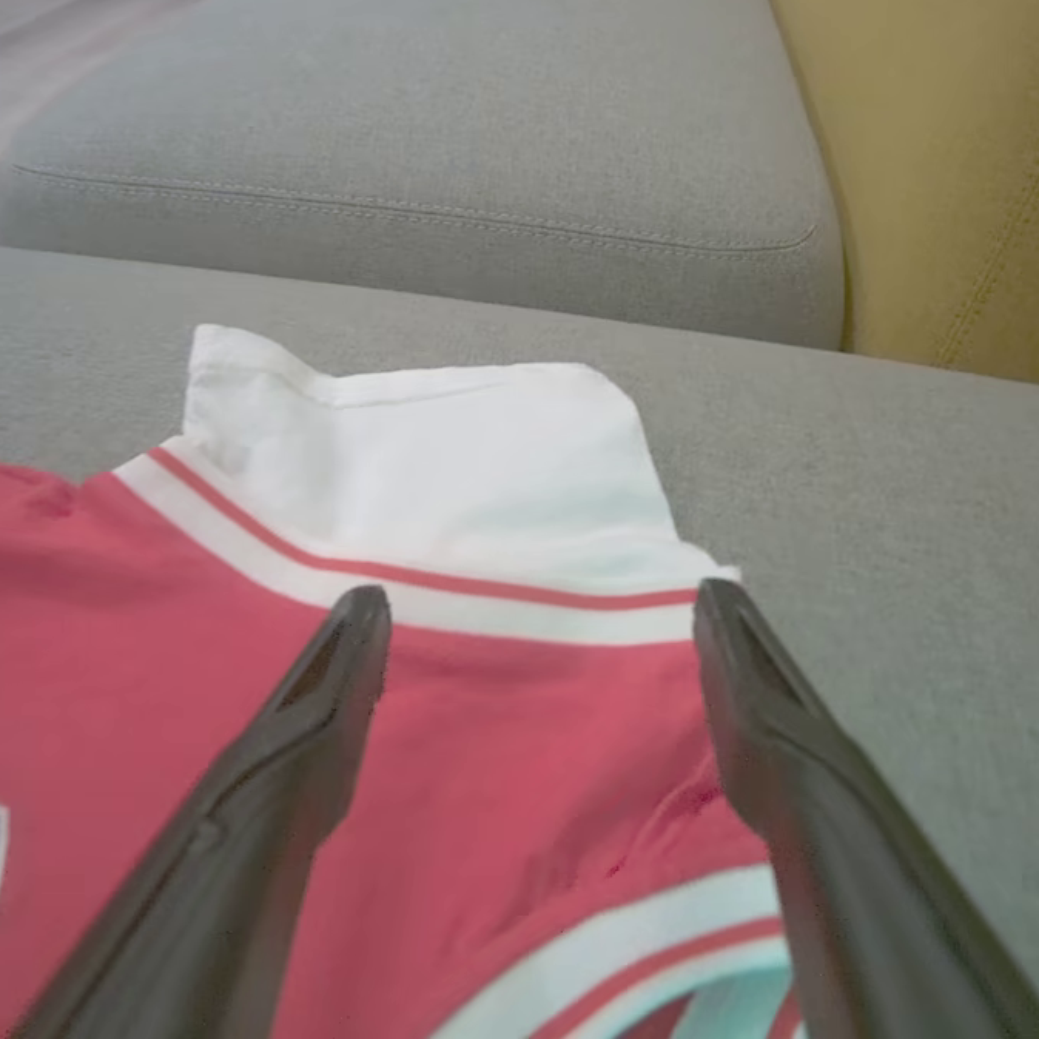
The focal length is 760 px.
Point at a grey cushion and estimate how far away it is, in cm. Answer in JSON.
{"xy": [463, 111], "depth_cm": 47.1}
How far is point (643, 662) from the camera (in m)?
0.163
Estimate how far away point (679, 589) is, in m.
0.177
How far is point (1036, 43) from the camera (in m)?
0.325
